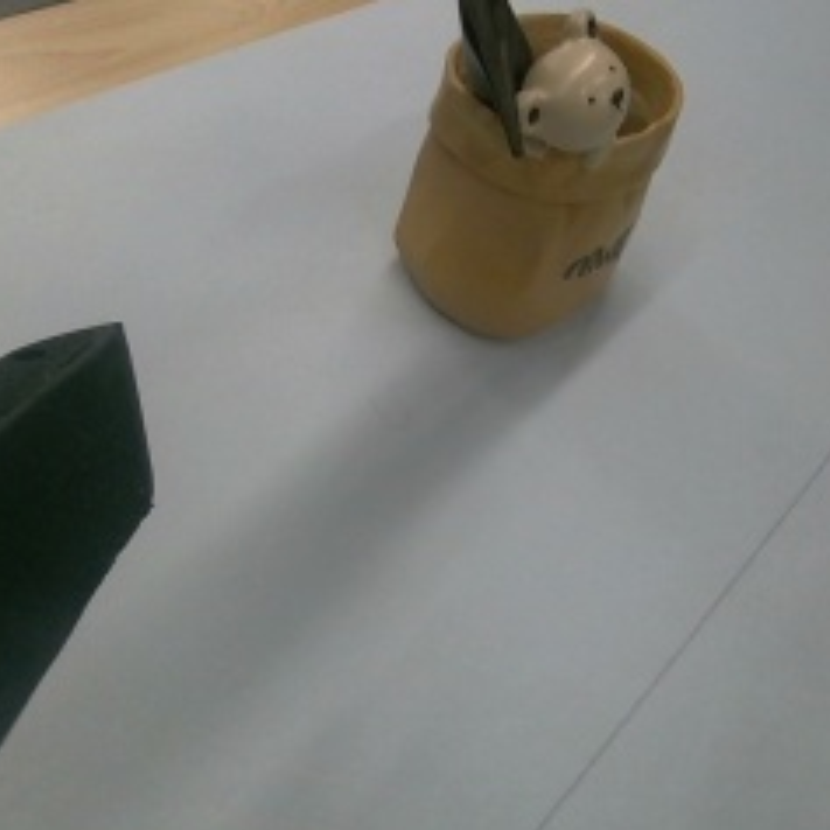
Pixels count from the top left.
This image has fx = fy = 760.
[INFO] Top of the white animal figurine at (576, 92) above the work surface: 10.3 cm.
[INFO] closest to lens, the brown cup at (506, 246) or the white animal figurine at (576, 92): The white animal figurine.
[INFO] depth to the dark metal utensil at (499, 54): 18.1 cm.
